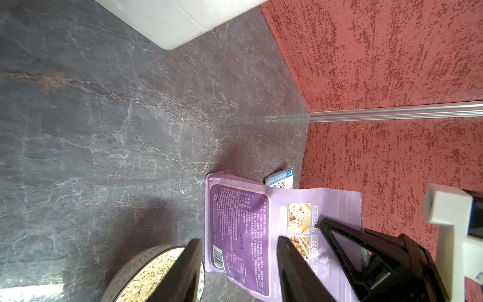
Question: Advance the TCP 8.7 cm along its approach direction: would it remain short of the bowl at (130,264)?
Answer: No

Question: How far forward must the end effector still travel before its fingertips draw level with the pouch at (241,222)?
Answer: 11.5 cm

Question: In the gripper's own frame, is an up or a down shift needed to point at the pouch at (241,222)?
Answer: Down

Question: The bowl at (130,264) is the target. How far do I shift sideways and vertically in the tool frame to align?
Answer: Left: 11.0 cm / down: 8.5 cm

